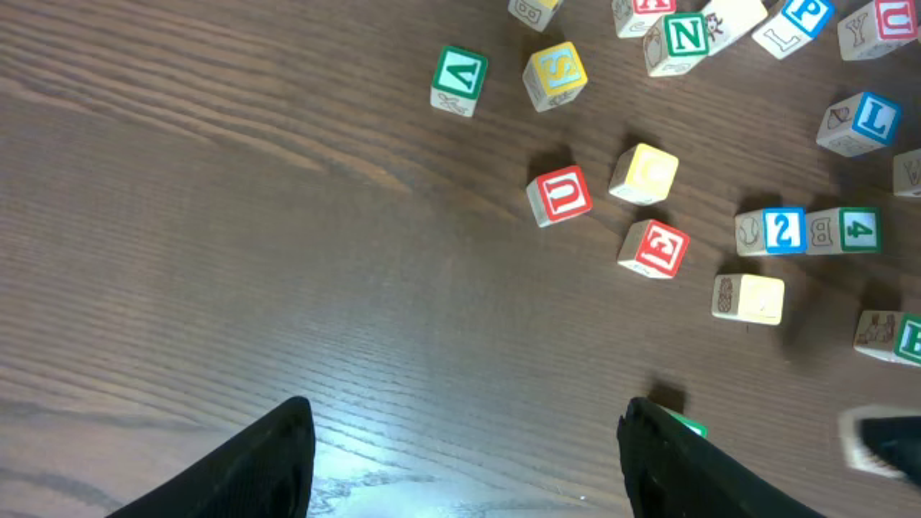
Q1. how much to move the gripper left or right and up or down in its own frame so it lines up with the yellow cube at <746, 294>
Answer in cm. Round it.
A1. 18 centimetres to the right, then 8 centimetres down

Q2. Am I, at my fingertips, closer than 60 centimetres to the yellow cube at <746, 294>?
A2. Yes

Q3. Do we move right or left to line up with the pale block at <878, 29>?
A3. Right

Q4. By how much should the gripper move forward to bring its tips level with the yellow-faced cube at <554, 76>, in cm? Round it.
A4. Around 25 centimetres

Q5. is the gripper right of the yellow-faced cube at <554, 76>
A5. No

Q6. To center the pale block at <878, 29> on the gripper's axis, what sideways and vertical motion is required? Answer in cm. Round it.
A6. 29 centimetres to the right, then 7 centimetres up

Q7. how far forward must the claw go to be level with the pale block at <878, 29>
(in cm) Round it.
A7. Around 29 centimetres

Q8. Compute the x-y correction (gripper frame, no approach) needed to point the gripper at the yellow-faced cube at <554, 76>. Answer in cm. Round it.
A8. 6 centimetres to the right, then 5 centimetres up

